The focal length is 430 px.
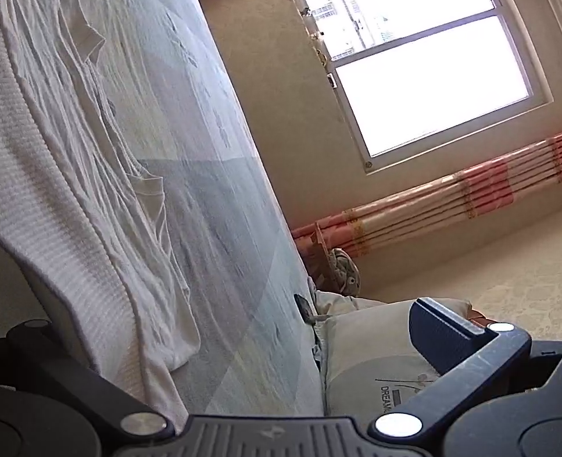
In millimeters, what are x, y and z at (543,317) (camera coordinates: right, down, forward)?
(1046, 373, 1481)

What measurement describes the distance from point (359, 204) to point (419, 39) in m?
1.15

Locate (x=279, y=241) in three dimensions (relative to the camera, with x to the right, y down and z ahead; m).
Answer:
(-0.005, 0.036, 1.195)

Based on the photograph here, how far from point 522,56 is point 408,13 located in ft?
2.77

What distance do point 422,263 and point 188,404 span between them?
242.5 cm

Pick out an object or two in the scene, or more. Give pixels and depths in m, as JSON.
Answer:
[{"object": "shirt", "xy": [67, 61], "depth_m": 0.316}]

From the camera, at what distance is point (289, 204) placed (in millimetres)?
2579

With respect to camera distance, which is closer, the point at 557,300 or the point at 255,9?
the point at 557,300

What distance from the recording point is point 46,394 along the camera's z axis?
68 millimetres

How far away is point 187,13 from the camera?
3.448 ft

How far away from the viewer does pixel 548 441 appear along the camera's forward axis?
0.157 feet

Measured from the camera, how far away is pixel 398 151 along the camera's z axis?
2579mm

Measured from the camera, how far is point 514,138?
245.9 centimetres

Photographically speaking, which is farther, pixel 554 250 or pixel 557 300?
pixel 554 250

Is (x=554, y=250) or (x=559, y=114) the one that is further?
(x=559, y=114)

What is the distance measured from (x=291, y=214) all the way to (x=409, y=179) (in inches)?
29.59

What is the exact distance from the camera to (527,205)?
2464mm

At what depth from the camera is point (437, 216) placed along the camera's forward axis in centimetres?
240.9
